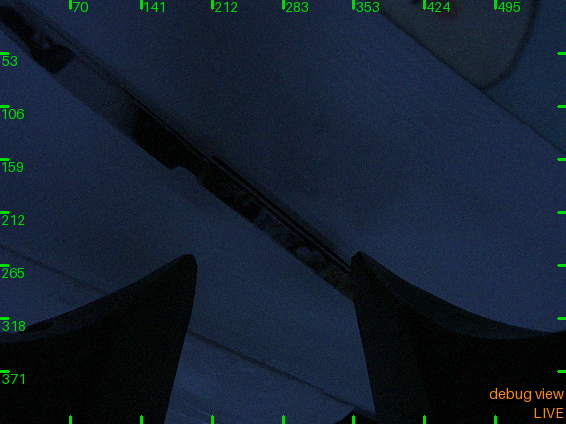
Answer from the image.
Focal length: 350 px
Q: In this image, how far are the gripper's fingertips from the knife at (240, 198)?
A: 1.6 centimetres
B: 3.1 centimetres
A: B
